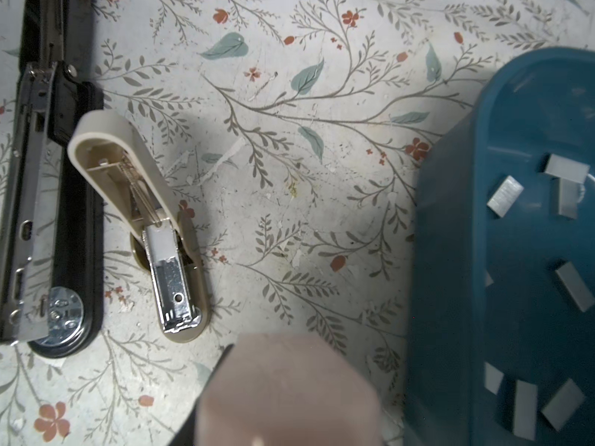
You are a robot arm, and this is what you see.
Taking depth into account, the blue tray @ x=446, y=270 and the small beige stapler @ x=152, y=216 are 144mm apart.
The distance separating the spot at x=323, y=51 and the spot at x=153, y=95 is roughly 123mm.
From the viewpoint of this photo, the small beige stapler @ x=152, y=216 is 123mm away.
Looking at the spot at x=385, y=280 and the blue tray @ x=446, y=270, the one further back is the spot at x=385, y=280.
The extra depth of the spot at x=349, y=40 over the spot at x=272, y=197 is 26mm.
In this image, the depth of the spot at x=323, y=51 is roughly 182mm.
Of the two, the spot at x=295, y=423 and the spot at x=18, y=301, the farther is the spot at x=18, y=301.
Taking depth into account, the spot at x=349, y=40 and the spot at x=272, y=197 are 127mm apart.
